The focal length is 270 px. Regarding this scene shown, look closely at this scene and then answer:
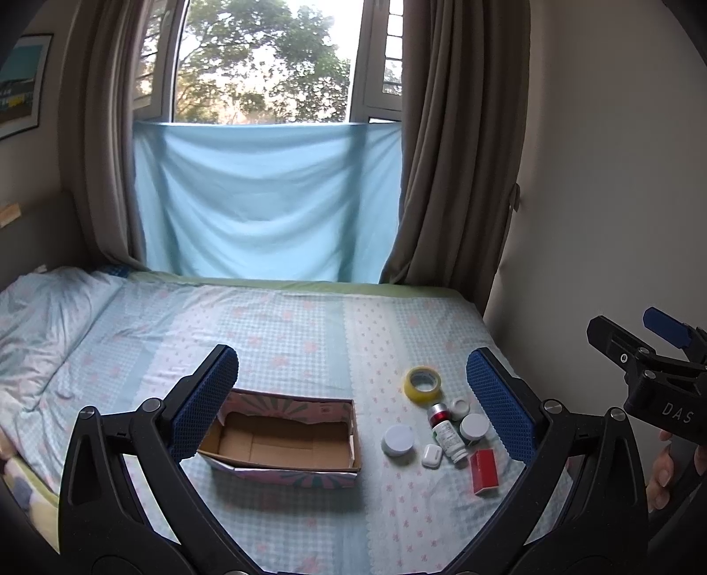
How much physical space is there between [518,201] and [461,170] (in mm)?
280

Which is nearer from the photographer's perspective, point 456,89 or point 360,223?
point 456,89

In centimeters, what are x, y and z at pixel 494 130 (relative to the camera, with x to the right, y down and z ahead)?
(53.5, -53.4, 83.2)

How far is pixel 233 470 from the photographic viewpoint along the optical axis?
0.378 m

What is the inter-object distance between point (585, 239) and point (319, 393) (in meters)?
0.894

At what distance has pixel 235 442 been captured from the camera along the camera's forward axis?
0.478 m

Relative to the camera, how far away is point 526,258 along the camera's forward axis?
0.899 m

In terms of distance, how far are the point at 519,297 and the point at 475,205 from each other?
409mm

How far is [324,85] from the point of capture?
946mm

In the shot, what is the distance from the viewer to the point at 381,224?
122.0 centimetres

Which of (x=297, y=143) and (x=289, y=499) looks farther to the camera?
(x=297, y=143)

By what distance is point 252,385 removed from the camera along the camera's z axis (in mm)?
632

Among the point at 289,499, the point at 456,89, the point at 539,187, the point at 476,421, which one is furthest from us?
the point at 539,187

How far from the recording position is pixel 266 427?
0.532 m

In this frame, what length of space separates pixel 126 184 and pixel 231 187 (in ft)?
1.723

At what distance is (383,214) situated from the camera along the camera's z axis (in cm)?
119.7

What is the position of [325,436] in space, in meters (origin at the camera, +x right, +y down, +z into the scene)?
(-0.064, 0.376, 0.534)
